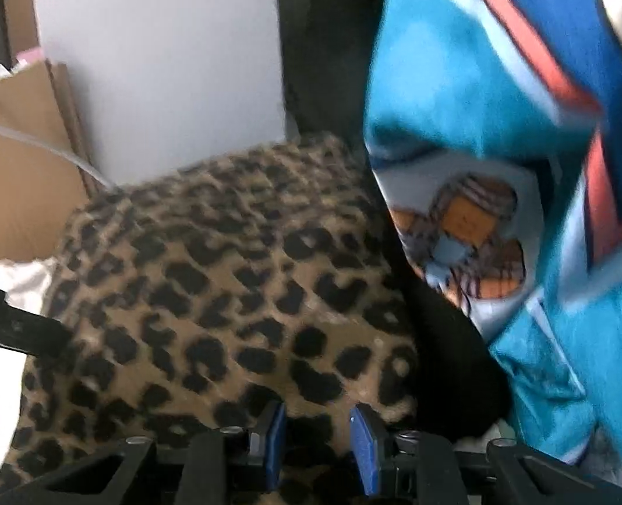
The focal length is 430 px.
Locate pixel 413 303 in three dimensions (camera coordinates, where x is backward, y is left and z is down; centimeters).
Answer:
(-22.3, -5.4, 2.6)

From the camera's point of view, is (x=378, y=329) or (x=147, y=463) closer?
(x=147, y=463)

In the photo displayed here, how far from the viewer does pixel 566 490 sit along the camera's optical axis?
2.36 inches

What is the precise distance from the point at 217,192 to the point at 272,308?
0.123 meters

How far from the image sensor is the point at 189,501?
0.196 feet

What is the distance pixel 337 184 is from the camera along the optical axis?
11.26 inches

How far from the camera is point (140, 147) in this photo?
1.251ft

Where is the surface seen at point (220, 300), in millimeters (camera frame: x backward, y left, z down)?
(-190, 40, 21)

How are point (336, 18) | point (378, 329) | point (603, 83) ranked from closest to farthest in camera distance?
point (603, 83), point (378, 329), point (336, 18)

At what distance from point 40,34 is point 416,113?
1.249ft

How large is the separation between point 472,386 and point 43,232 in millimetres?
439

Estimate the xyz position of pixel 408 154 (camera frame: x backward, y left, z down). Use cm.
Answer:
(-18.4, -4.2, -4.4)

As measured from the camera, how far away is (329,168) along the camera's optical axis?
1.021 feet

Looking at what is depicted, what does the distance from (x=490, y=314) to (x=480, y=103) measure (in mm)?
157

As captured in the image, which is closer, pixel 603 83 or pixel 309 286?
pixel 603 83

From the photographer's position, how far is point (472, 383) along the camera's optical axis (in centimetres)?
20.4

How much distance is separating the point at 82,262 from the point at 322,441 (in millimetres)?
158

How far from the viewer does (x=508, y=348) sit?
8.11 inches

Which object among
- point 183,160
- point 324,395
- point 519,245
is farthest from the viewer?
point 183,160

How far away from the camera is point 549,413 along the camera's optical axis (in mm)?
191

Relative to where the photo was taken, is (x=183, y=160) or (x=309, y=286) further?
(x=183, y=160)

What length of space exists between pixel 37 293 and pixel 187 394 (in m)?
0.267

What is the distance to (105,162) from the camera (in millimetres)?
383
